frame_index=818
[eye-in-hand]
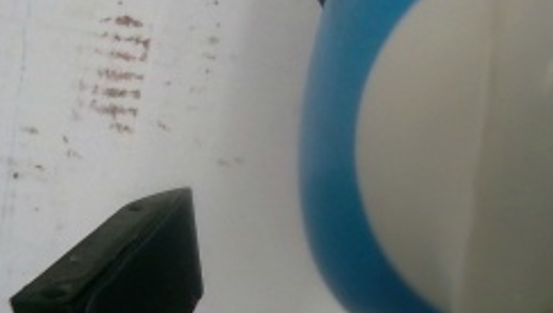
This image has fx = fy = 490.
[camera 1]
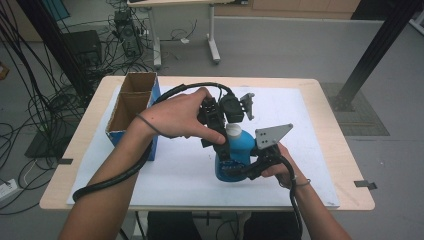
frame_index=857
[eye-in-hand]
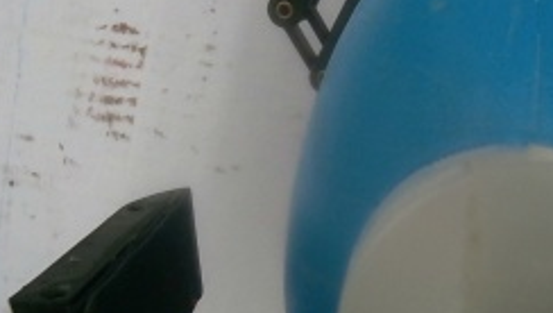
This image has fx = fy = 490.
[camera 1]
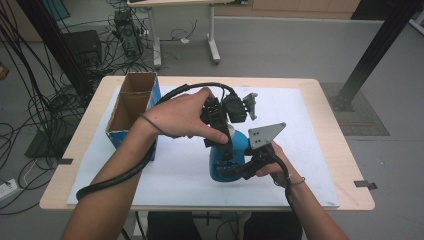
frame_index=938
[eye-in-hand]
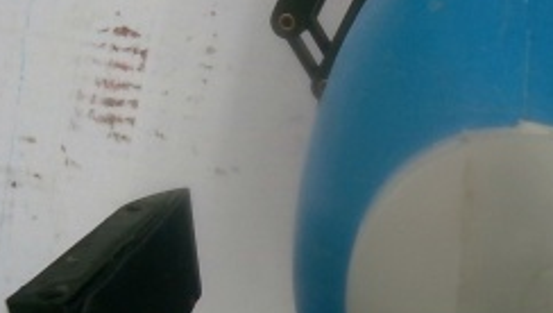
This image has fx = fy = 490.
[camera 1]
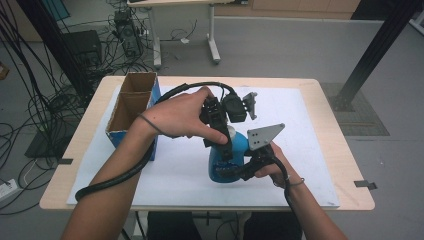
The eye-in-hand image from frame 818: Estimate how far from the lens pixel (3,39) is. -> I'd estimate 34.5cm.
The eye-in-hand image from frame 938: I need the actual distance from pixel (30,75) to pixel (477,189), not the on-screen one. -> Looks like 34.1cm.
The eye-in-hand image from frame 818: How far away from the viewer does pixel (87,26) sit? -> 33.5cm.
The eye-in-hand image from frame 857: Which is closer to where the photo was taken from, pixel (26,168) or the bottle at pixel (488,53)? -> The bottle at pixel (488,53), I think.
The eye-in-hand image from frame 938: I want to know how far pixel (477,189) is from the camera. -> Approximately 6.3cm.
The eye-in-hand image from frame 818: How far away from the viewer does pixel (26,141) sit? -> Roughly 34.9cm from the viewpoint.
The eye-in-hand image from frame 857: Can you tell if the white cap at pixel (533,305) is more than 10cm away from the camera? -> No
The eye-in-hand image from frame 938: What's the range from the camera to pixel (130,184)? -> About 34.1cm.
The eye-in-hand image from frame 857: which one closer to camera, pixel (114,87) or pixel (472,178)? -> That would be pixel (472,178).
